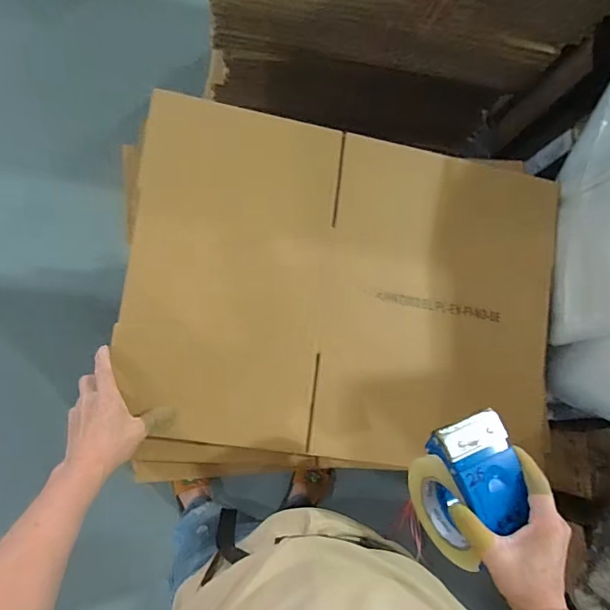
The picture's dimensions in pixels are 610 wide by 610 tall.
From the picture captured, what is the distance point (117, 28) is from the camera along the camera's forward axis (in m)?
1.638

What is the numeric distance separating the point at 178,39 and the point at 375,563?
1.788 meters

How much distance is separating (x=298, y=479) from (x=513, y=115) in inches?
48.44

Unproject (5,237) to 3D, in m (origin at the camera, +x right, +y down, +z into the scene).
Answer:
(-1.076, -0.233, 1.650)

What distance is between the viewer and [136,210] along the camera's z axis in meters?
0.642

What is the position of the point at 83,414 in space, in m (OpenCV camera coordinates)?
(-0.258, 0.128, 0.512)

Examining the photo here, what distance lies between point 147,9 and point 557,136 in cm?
132.7

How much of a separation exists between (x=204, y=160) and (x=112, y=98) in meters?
1.277

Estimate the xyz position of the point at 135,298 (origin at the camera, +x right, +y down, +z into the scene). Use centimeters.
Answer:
(-22.5, -0.5, 60.5)

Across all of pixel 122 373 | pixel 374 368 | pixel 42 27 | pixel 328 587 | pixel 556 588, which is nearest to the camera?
pixel 328 587

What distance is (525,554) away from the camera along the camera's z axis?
409 millimetres

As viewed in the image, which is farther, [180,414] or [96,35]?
[96,35]

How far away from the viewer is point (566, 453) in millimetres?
1139

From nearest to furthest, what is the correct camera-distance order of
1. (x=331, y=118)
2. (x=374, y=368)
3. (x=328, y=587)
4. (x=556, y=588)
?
1. (x=328, y=587)
2. (x=556, y=588)
3. (x=374, y=368)
4. (x=331, y=118)

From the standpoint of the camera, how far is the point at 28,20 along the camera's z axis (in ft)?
5.126

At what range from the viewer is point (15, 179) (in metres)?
1.656

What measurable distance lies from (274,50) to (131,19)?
970mm

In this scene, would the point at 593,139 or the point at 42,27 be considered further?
the point at 42,27

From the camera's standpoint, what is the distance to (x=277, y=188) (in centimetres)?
69.7

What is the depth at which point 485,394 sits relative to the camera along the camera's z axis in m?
0.657

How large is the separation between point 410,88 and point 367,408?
0.703m

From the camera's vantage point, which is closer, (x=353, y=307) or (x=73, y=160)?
(x=353, y=307)

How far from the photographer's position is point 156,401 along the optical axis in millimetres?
580
